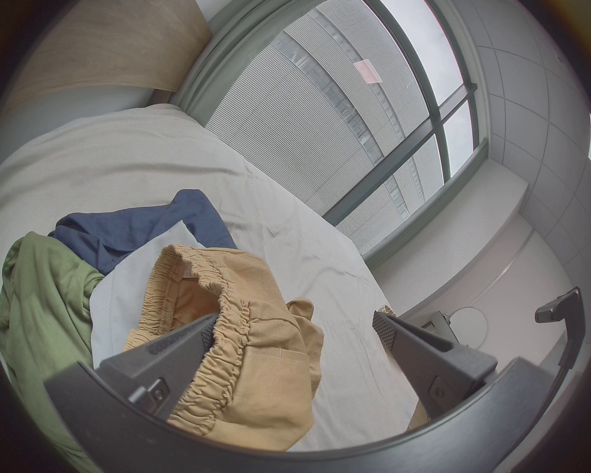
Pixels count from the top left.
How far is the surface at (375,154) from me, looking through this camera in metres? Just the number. 1.30
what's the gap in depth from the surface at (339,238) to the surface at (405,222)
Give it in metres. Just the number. 0.40
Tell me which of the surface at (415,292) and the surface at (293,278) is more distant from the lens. surface at (415,292)
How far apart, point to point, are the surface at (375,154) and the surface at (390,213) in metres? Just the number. 0.74
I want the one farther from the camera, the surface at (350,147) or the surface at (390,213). surface at (390,213)
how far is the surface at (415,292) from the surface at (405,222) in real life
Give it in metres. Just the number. 0.89
